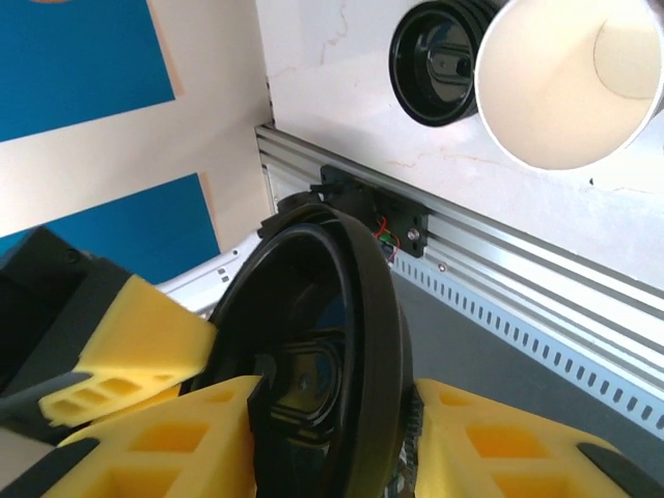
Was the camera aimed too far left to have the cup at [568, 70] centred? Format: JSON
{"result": "yes"}

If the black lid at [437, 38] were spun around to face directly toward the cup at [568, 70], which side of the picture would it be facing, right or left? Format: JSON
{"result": "right"}

